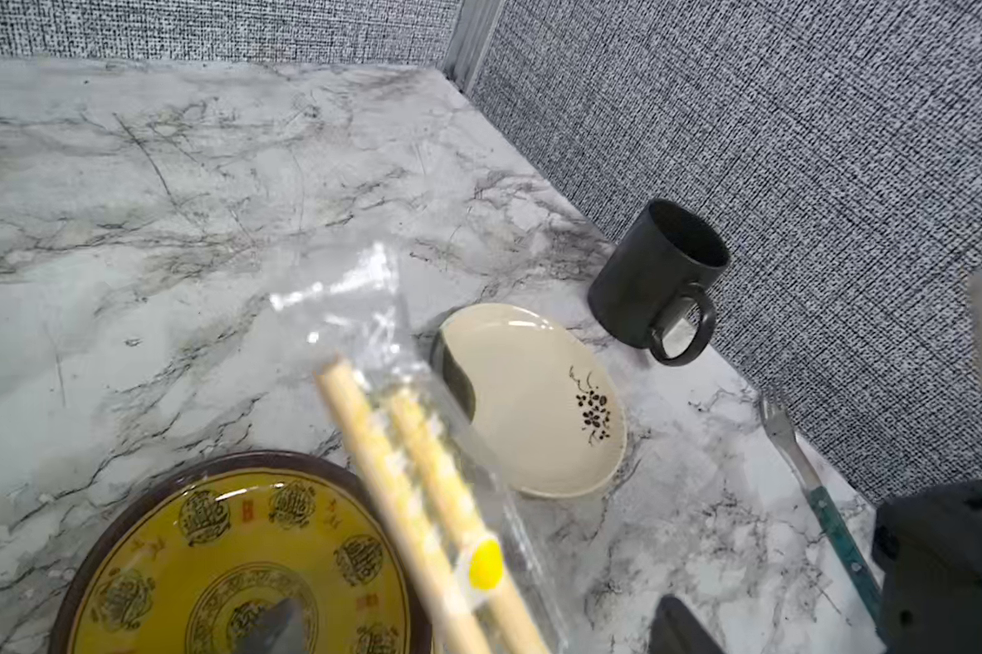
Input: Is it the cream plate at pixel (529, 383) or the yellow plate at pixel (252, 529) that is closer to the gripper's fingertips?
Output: the yellow plate
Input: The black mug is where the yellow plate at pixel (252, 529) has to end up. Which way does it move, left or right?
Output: right
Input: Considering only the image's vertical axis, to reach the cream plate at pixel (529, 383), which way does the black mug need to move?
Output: down
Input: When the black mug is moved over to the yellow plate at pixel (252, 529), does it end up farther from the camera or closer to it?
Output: closer
